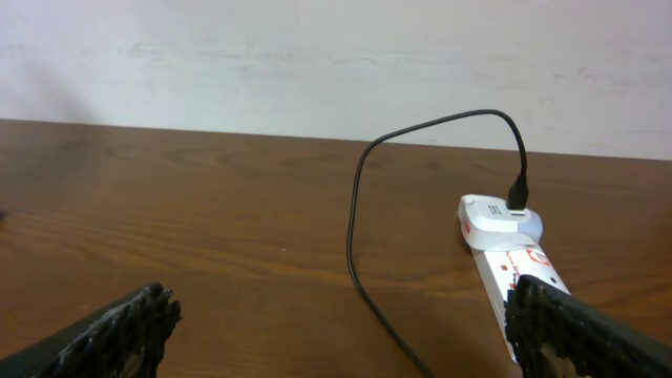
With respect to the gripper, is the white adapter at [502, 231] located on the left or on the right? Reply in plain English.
Easy: right.
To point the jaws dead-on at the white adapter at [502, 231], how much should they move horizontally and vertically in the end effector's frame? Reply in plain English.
It's 16.2 centimeters to the right and 10.4 centimeters down in the gripper's frame.
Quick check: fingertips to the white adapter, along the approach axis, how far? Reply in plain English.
21.0 centimeters ahead.
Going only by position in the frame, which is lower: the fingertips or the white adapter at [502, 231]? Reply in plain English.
The fingertips are lower in the frame.
